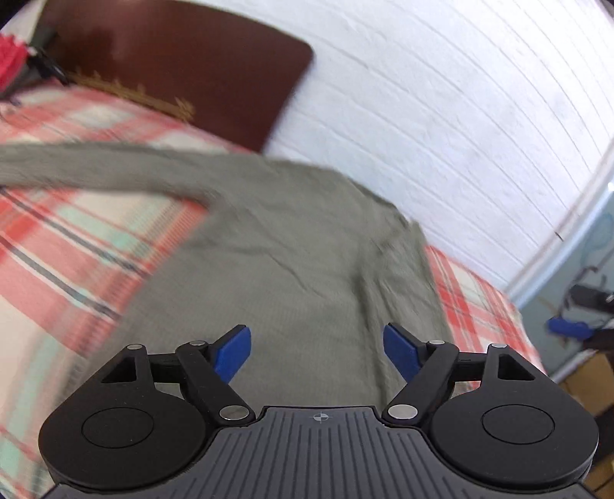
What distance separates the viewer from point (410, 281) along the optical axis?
393 millimetres

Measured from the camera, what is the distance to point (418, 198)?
0.62 metres

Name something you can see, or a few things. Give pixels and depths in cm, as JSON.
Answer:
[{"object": "olive-grey knitted long-sleeved garment", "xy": [276, 246], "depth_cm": 31.7}, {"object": "dark brown wooden headboard", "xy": [200, 65], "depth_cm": 43.1}, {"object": "white ribbed wall", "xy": [441, 96], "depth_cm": 48.1}]

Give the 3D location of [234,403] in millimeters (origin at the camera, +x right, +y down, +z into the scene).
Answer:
(-21, 36, 63)

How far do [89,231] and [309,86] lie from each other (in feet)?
1.51

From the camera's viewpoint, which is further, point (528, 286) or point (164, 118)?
point (528, 286)

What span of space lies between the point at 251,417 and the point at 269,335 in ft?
0.53

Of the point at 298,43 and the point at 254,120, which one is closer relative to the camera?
the point at 298,43

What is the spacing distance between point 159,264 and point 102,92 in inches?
21.33

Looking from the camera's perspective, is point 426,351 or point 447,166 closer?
point 426,351

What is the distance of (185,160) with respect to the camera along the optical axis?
0.34 metres

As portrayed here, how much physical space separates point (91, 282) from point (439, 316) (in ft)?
1.32

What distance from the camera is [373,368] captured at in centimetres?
24.8

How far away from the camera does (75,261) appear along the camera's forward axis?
0.17 m

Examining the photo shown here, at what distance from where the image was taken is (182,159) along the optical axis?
34.3cm

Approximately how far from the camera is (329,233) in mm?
400

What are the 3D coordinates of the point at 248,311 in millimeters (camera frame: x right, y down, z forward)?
(-56, 41, 225)

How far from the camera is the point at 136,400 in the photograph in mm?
58
